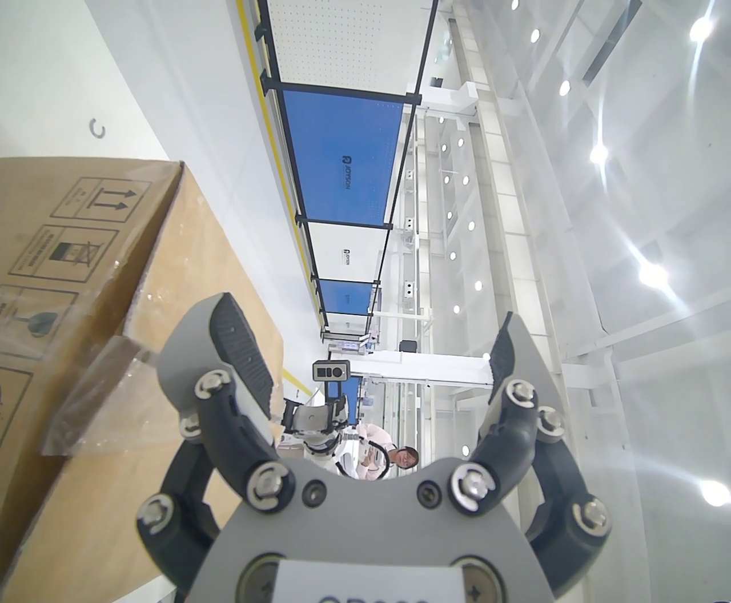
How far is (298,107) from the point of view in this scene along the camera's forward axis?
7.192 ft

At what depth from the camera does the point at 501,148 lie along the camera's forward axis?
5851 millimetres

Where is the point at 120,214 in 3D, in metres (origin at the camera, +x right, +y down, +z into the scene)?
(-0.138, -0.048, 0.143)

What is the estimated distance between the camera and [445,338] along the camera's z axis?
23.334 ft

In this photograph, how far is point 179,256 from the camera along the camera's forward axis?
0.538 ft

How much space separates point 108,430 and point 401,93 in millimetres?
2591

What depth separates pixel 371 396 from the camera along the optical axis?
7.015 meters

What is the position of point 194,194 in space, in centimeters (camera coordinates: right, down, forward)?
(-11.8, -7.2, 17.7)

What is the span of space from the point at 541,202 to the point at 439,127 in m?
4.408

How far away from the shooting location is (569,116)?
4399mm

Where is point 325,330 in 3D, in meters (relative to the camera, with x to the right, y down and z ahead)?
(-1.017, 0.650, 6.194)

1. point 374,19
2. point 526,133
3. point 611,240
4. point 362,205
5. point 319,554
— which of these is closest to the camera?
point 319,554

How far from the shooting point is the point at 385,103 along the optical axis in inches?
84.11

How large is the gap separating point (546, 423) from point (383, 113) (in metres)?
2.668

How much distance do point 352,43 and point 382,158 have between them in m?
0.928

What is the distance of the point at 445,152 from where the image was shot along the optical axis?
7.732 metres

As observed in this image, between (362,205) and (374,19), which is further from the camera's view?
(362,205)

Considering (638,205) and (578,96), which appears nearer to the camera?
(638,205)

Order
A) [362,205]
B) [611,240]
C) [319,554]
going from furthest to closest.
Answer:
[611,240]
[362,205]
[319,554]

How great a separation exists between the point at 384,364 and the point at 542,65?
6.699 m

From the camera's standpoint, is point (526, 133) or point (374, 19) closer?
point (374, 19)

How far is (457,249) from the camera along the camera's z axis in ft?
24.198

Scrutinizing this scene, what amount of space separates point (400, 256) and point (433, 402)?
3.770m
